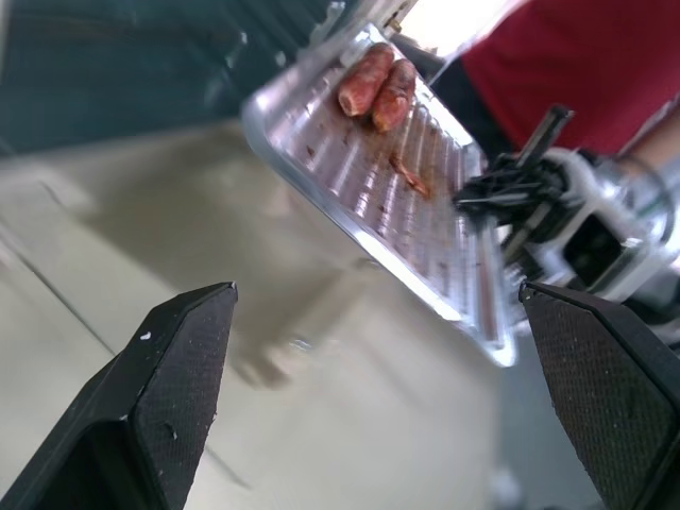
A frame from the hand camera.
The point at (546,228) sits 27.5 centimetres from the camera.
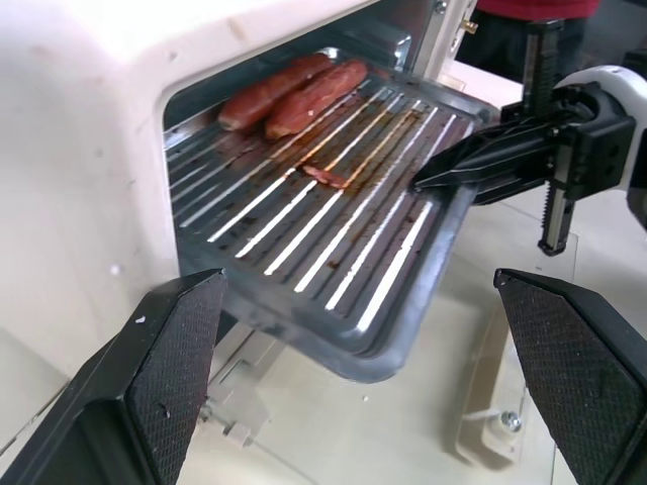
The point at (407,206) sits 18.9 centimetres from the camera.
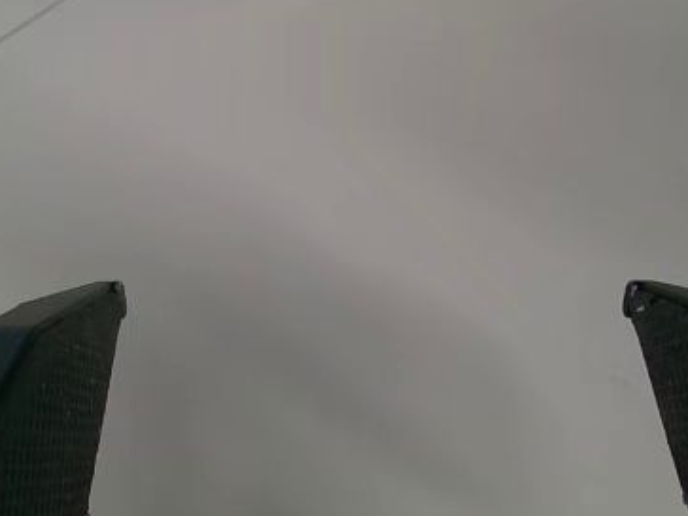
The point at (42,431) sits 7.4 centimetres from the camera.
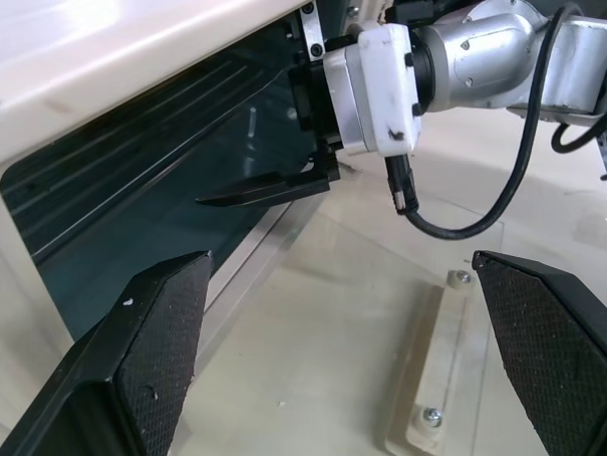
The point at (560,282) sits 7.5 centimetres from the camera.
